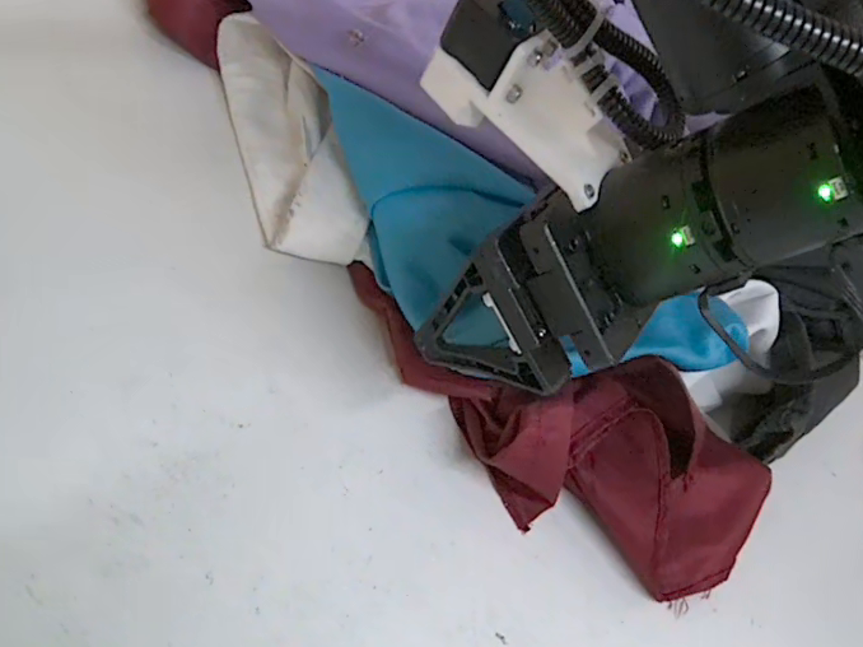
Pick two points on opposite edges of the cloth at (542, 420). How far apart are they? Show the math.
Physical size ≈ 21.9 cm
Edge pixels: (388, 342), (752, 527)
Size in pixels = sqrt((752 - 388)^2 + (527 - 342)^2) = 408 px
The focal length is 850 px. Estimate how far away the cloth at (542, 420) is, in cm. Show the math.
Distance from the camera = focal length * physical size / size in pixels = 850 * 21.9 / 408 = 45.6 cm
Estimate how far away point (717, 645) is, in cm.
44.5
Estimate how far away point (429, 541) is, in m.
0.391
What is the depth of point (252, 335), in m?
0.410
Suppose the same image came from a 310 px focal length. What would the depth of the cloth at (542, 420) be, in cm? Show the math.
Distance from the camera = focal length * physical size / size in pixels = 310 * 21.9 / 408 = 16.6 cm
